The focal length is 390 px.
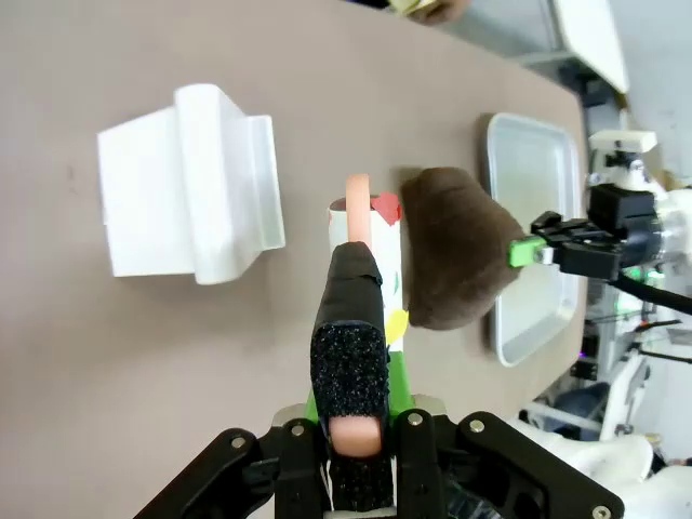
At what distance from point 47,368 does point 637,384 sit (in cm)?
288.5

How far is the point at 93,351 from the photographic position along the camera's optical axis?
23.9 cm

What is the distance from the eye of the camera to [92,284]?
23.5 centimetres

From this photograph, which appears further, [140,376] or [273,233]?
[273,233]

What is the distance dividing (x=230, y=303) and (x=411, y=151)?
250 millimetres

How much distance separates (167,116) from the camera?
0.202 metres

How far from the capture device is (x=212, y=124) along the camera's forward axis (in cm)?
18.9

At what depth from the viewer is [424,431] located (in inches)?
4.01

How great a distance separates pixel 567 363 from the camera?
794mm

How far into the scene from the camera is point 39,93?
0.615ft

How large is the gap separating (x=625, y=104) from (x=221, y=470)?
13.136 ft

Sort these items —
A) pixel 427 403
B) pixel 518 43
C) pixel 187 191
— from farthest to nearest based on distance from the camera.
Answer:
pixel 518 43 > pixel 187 191 > pixel 427 403

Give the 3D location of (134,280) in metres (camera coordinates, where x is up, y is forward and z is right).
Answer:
(-0.001, 0.255, -0.160)

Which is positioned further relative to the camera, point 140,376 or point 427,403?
point 140,376

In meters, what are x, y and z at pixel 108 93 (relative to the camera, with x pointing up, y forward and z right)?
(0.135, 0.221, -0.177)

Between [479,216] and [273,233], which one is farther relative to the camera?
[479,216]

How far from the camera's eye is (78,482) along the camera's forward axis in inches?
9.09

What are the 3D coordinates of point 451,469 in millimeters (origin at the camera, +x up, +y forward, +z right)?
(-55, 102, 28)

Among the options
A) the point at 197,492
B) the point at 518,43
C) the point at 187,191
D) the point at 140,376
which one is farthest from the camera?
the point at 518,43

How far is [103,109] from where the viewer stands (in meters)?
0.221

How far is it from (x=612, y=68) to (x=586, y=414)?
185.8 cm

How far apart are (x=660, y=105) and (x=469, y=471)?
3866 mm

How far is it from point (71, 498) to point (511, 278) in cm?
44.5
